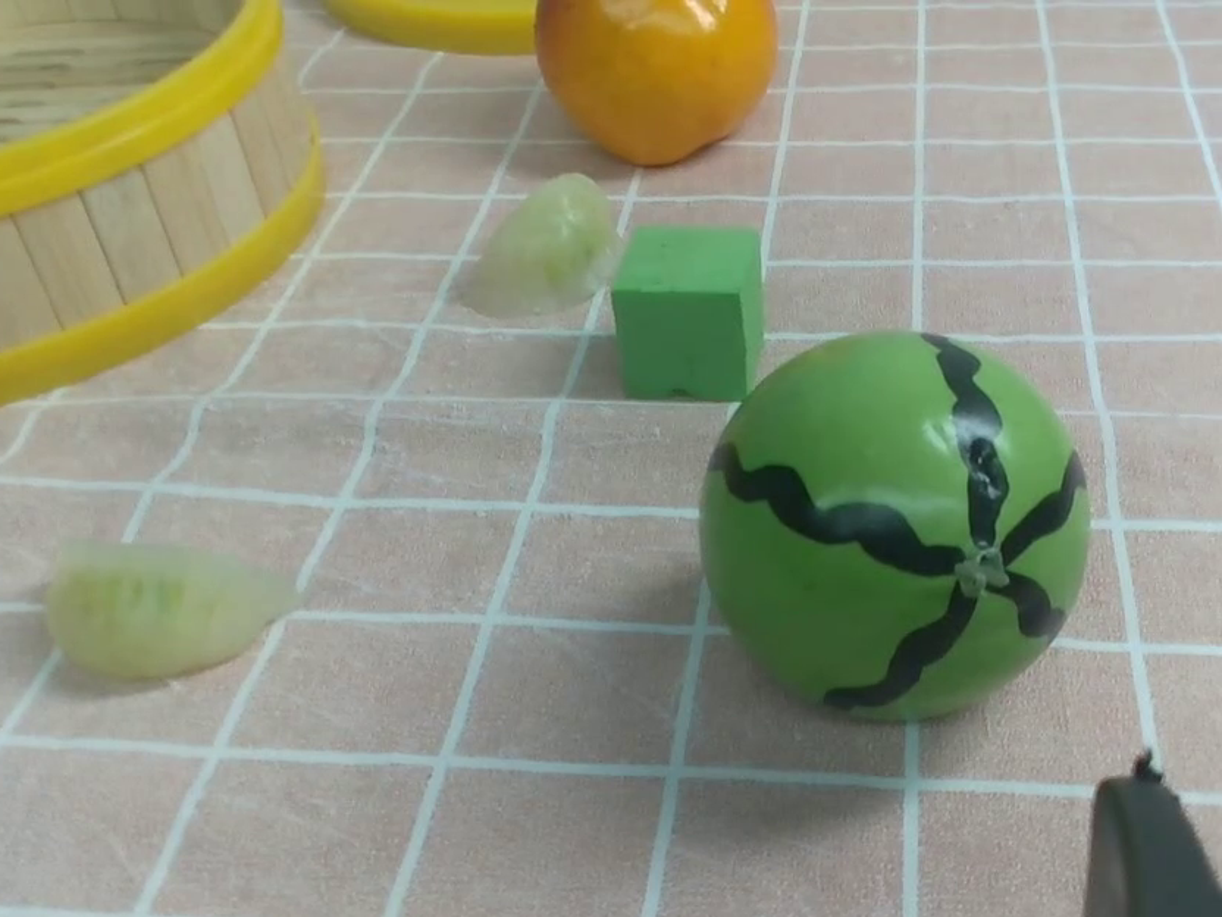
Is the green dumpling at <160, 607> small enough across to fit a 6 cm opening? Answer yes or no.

yes

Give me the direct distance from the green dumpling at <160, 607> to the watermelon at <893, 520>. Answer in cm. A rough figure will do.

17

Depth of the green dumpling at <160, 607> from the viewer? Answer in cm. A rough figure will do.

30

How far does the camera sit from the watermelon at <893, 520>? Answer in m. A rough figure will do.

0.23

